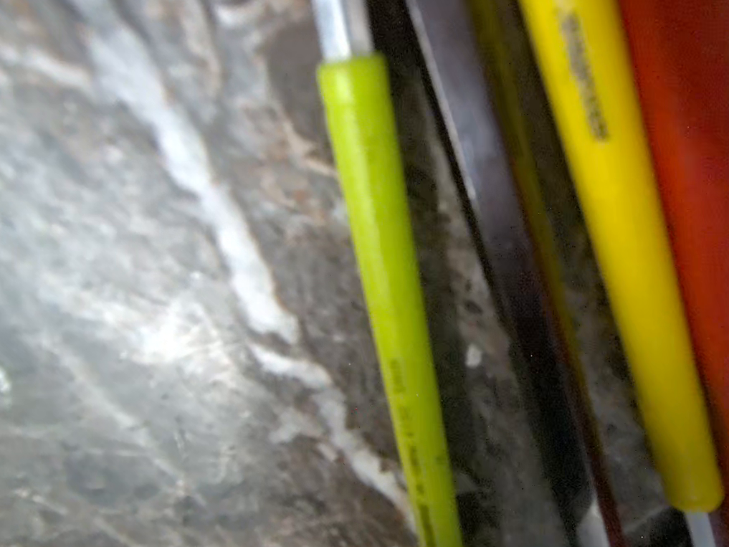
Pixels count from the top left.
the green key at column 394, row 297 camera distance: 61 mm.
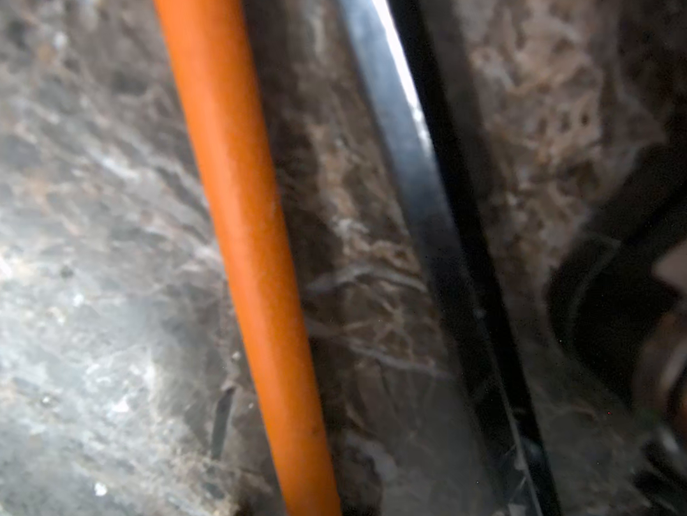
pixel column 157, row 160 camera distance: 67 mm.
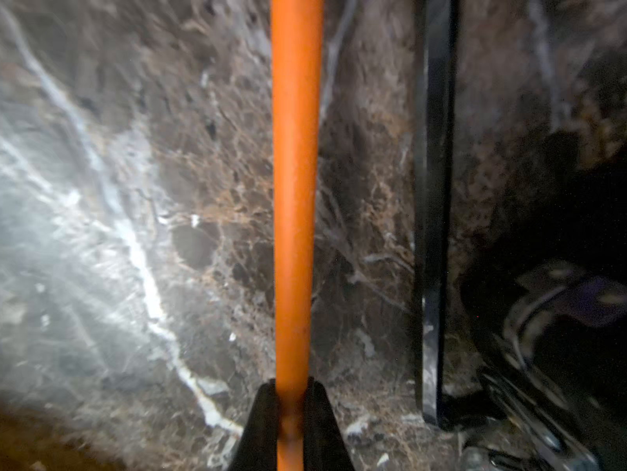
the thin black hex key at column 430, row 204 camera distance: 97 mm.
